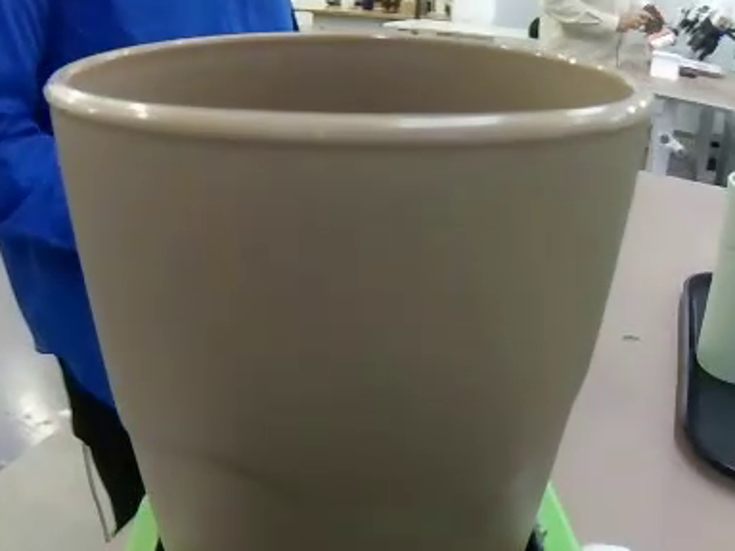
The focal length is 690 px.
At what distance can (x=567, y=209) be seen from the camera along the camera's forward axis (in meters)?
0.06

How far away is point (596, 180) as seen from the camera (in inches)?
2.49

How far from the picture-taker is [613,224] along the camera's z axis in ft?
0.23

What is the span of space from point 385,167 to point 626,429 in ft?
1.51

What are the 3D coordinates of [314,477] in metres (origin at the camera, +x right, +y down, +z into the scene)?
(-0.006, 0.022, 0.072)

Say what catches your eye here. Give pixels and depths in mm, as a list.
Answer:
- tan cup [351,358]: 63 mm

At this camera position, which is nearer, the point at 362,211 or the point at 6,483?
the point at 362,211

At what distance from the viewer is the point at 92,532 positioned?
1.40m

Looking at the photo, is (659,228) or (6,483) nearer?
(659,228)

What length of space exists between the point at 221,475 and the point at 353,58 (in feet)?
0.24

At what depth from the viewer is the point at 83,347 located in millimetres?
601

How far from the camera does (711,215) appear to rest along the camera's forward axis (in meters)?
0.88

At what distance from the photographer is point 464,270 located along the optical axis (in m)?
0.06

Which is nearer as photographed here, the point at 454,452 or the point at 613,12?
the point at 454,452

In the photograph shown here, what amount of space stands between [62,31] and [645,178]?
0.86m

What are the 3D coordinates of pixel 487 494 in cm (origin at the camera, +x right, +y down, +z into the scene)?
(1.5, 2.7, 8.0)

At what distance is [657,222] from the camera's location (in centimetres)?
84.1

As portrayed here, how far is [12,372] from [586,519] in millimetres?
1971
